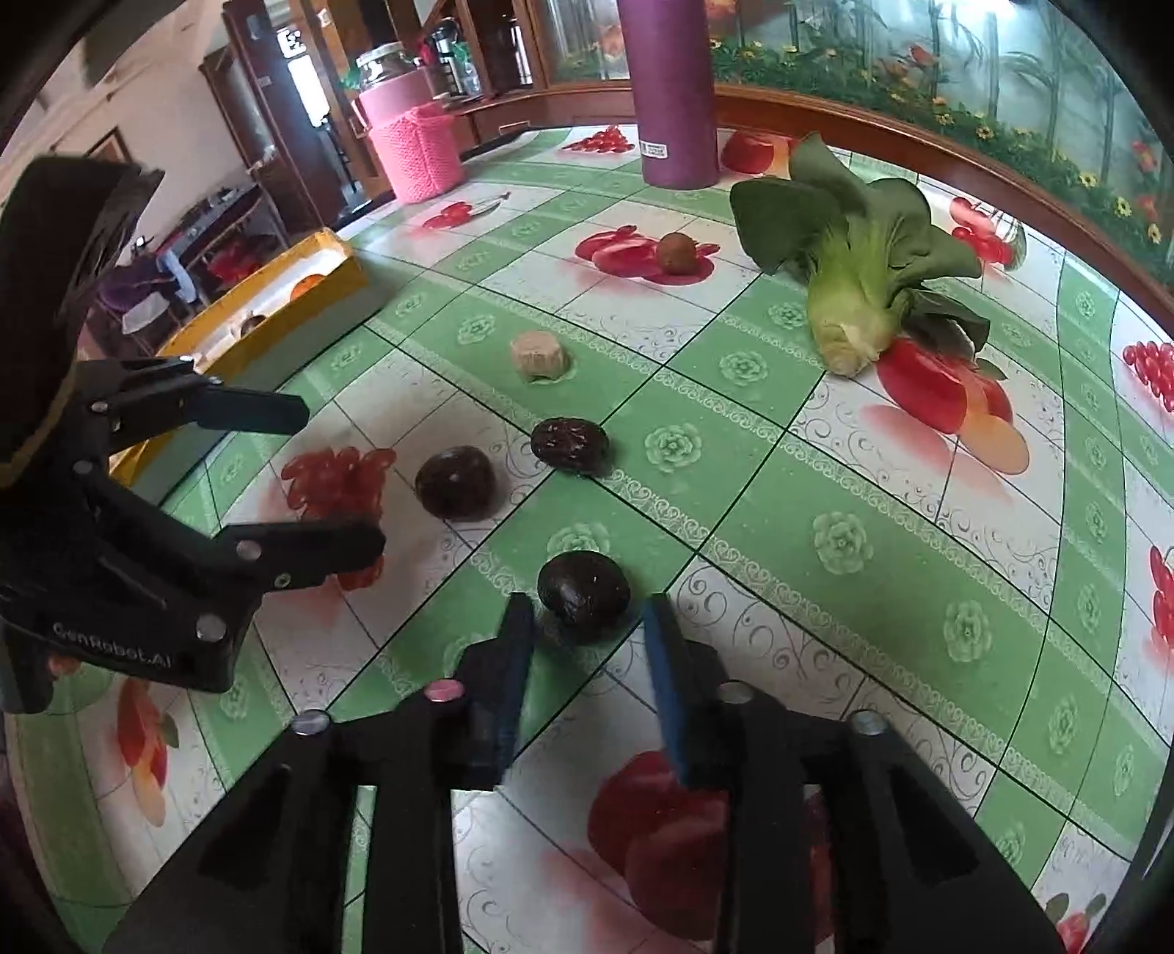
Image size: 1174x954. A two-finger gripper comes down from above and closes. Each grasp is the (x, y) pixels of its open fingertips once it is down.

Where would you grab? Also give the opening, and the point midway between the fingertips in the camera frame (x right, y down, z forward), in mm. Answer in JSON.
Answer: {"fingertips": [[640, 283], [706, 244]], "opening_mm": 56, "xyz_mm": [49, -122, 216]}

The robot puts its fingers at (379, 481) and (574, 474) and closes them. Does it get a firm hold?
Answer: No

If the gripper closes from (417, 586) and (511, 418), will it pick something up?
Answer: No

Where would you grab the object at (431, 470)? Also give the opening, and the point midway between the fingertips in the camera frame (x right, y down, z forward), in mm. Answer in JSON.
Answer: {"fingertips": [[404, 459], [547, 541]], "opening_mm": 73, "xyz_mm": [-41, 2, 157]}

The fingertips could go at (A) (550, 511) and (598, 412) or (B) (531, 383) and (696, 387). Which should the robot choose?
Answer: A

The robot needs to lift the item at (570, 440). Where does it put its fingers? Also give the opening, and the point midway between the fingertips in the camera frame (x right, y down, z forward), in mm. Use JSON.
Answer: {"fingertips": [[557, 505], [586, 417]], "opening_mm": 38, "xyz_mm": [-4, -11, 159]}

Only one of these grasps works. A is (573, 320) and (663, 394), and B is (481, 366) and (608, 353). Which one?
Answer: B

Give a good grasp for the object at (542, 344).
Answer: [[492, 377], [586, 347]]

